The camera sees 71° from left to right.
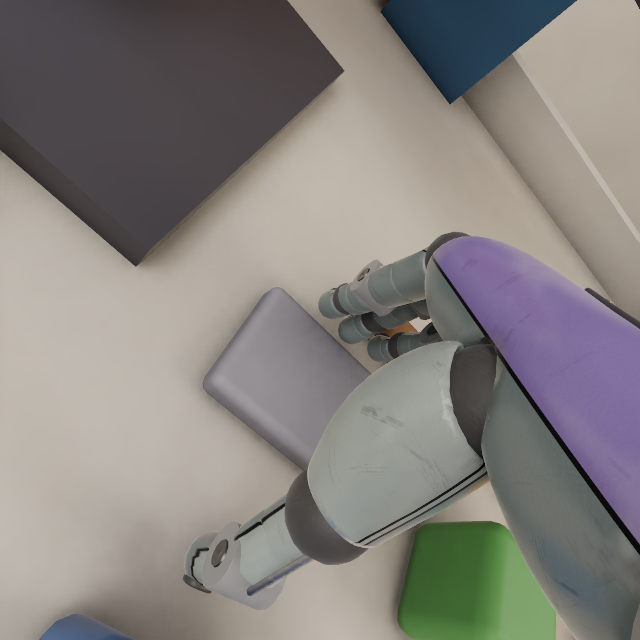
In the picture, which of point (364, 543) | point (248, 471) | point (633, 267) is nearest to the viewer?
point (364, 543)

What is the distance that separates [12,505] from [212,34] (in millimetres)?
230

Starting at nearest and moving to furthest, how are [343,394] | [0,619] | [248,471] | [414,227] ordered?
1. [0,619]
2. [248,471]
3. [343,394]
4. [414,227]

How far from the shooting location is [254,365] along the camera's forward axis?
17.8 cm

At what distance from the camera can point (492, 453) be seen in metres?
0.070

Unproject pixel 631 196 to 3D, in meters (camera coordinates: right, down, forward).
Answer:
(0.746, -0.296, 1.065)

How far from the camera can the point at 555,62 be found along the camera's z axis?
946 millimetres

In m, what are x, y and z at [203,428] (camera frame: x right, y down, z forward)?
(-0.045, 0.042, 0.171)

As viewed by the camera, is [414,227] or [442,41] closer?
[414,227]

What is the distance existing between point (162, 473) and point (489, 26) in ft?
1.481

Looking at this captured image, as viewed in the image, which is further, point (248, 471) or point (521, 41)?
point (521, 41)

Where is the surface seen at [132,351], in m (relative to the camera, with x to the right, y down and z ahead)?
(-0.069, 0.012, 0.164)

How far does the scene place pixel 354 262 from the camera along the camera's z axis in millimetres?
266

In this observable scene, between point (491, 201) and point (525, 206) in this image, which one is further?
point (525, 206)

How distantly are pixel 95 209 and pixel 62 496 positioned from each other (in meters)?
0.098

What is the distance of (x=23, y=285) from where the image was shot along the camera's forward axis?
149 mm

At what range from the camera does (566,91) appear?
973mm

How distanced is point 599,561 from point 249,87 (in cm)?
24.9

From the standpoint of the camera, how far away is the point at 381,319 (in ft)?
0.634

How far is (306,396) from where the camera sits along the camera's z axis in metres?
0.189

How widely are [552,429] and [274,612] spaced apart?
14.7 centimetres

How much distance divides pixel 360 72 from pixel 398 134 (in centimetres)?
5.7

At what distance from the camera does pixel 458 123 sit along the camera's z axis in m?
0.453
